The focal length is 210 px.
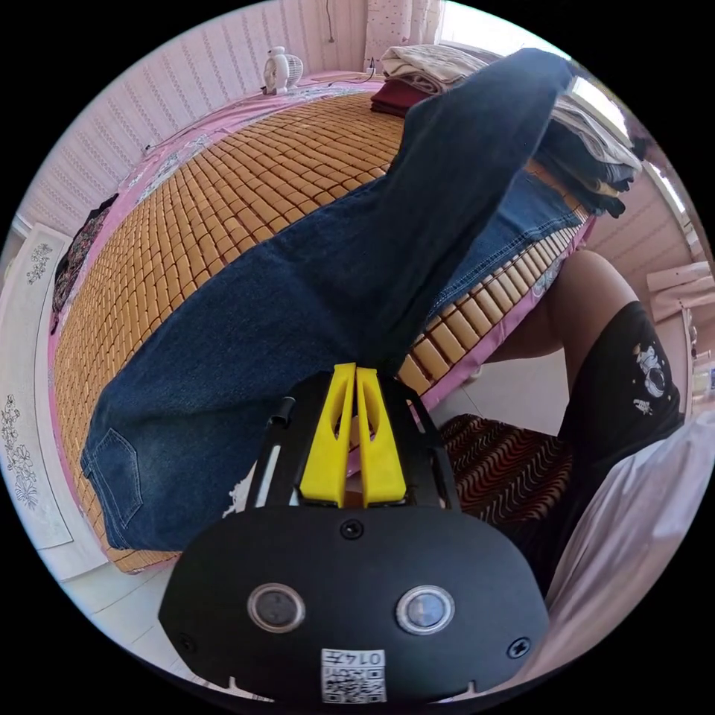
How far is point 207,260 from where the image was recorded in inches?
10.09

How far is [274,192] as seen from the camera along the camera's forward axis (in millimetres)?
284

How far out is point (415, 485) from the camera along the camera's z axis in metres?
0.062

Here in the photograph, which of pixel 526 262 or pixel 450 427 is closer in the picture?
pixel 526 262

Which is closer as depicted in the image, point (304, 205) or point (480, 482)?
point (304, 205)

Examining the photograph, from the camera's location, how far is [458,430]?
653mm

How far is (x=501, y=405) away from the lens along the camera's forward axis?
2.677ft

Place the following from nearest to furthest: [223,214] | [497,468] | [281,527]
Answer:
[281,527] < [223,214] < [497,468]

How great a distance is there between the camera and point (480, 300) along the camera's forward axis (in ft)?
0.773

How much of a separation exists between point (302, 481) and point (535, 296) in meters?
0.417

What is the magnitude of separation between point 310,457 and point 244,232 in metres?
0.352

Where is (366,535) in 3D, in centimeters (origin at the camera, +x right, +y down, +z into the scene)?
(0.2, 4.5, 4.4)

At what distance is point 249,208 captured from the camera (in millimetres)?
280

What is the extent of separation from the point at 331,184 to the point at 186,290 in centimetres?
29.2

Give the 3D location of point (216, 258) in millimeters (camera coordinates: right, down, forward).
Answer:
(-222, -164, 255)

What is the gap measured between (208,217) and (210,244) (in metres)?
0.089

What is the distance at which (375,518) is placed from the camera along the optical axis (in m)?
0.048

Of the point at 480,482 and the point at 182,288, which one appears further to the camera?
the point at 480,482

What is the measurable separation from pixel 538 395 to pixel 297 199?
1247 mm

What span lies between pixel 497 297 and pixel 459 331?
0.085 m

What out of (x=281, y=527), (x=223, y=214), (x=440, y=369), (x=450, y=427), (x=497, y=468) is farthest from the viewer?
(x=450, y=427)

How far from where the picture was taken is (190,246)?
10.56 inches

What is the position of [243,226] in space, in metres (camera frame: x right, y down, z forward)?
(-0.190, -0.226, 0.269)
